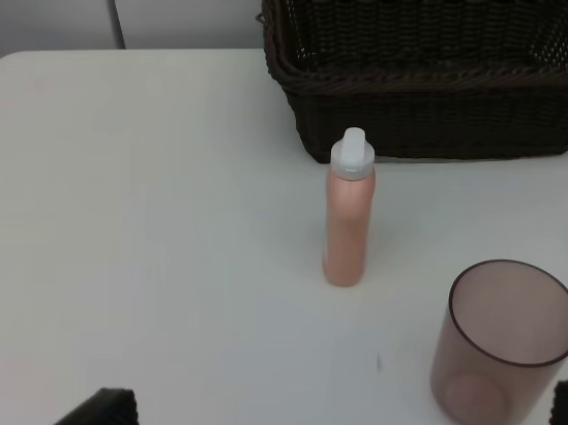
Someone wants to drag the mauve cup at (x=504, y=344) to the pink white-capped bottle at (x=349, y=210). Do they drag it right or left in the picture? left
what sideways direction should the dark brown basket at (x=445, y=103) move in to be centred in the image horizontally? left
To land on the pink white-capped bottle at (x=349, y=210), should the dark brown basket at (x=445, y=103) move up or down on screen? down
